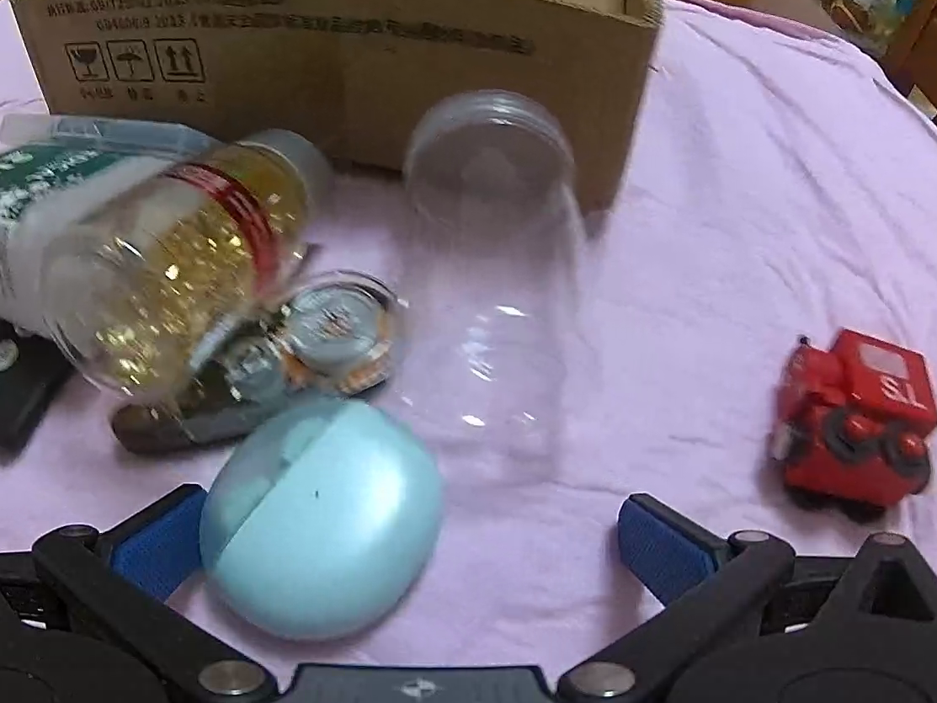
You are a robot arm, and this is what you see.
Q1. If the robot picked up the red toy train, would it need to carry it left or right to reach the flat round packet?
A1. left

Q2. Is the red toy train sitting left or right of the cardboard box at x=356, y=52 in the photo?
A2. right

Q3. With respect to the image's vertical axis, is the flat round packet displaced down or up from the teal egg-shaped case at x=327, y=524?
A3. up

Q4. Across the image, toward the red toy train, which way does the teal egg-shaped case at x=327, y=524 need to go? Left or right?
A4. right

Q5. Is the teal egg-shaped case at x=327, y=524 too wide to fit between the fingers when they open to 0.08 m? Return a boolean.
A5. false

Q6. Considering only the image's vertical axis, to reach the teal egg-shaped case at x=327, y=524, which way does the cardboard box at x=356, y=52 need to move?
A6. down

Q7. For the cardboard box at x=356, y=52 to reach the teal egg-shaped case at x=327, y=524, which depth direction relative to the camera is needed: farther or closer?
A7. closer

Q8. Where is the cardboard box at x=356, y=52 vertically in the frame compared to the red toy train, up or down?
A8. up

